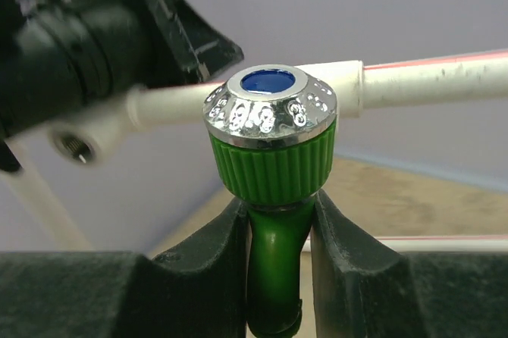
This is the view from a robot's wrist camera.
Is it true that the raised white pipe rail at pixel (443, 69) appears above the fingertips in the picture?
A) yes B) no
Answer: A
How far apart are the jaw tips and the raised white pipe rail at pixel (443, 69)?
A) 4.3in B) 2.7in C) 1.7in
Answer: A
